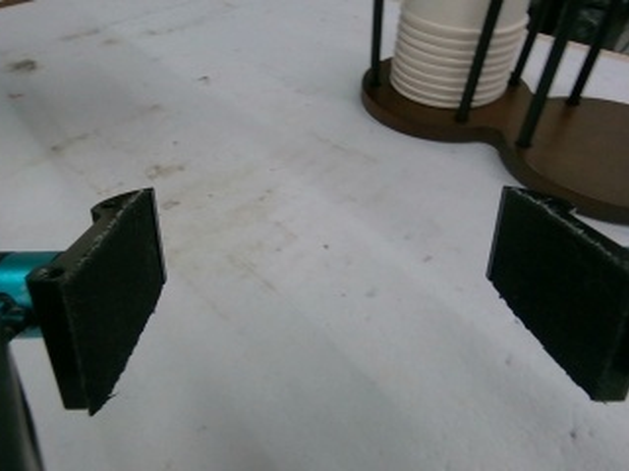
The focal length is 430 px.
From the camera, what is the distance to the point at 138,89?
304 millimetres

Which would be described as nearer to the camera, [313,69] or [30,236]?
[30,236]

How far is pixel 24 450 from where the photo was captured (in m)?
0.04

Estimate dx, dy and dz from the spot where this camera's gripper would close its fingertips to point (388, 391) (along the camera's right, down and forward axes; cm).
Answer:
(2.2, 4.7, 3.4)

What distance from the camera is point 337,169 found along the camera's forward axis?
0.772 feet

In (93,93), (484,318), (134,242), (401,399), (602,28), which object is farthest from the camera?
(93,93)

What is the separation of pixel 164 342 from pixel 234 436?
46mm

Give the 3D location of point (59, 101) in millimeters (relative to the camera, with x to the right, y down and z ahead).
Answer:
(-181, -96, 293)

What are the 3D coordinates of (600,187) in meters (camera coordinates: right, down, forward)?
(0.135, -0.023, 0.208)

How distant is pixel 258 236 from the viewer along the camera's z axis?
19.8 cm

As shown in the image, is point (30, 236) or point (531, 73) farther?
point (531, 73)

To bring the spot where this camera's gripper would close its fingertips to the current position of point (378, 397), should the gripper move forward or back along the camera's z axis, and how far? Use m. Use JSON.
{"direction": "forward", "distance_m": 0.032}

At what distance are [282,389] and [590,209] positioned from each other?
0.17m

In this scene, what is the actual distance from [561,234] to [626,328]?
21 mm

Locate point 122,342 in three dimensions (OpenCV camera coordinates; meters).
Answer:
(-0.038, 0.021, 0.082)

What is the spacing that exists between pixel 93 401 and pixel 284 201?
155 mm

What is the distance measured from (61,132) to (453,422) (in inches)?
10.66

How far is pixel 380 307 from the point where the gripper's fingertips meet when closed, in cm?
6.7

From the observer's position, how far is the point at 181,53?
0.35 meters

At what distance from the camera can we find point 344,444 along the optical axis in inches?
5.28

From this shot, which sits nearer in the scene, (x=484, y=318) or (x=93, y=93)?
(x=484, y=318)

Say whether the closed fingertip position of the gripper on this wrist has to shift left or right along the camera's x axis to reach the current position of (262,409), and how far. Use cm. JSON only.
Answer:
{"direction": "left", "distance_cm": 2.0}

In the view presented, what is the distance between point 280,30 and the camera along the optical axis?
38.6cm

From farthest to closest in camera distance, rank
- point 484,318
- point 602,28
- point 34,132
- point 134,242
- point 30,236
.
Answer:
1. point 34,132
2. point 602,28
3. point 30,236
4. point 484,318
5. point 134,242

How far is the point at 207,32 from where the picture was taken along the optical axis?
1.265ft

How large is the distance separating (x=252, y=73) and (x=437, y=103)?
5.65 inches

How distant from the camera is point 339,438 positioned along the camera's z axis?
0.444ft
